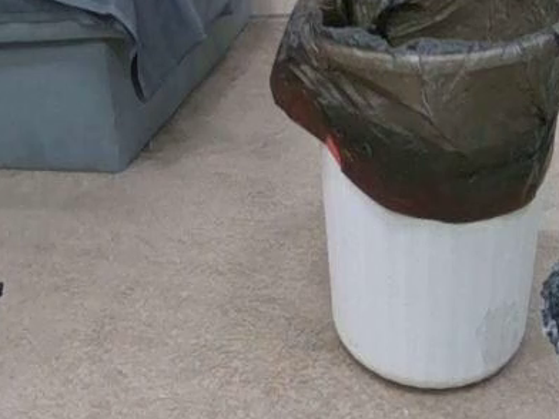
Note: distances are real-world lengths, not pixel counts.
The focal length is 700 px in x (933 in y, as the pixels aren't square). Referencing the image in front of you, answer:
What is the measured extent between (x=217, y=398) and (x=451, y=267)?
0.230 m

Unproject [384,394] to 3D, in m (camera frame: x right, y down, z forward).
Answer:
(0.092, 0.127, 0.643)

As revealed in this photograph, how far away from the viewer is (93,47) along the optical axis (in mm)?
1048

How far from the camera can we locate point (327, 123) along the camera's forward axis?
63.9cm

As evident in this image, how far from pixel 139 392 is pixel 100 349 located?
85 mm

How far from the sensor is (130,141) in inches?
44.24

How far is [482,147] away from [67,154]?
2.474 feet

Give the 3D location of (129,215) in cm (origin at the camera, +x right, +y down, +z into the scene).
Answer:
(-21.7, 0.8, 98.0)

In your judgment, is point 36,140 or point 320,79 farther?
point 36,140

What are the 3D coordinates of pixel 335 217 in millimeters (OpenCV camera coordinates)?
(51, 7, 683)

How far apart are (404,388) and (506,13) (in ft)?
0.967

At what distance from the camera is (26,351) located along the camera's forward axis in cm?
71.8

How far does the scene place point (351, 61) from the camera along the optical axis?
0.595 meters

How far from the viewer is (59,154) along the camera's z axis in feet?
3.730

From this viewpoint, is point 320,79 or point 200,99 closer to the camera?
point 320,79

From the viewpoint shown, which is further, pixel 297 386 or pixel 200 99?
pixel 200 99

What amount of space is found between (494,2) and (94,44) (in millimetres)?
591

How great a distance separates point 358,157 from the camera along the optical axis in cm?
62.3

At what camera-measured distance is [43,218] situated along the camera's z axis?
0.991m

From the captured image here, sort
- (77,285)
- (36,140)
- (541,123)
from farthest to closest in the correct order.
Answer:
(36,140)
(77,285)
(541,123)

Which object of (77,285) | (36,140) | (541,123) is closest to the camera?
(541,123)

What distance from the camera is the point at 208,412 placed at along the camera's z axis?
63.9cm

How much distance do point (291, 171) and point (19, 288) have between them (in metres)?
0.418
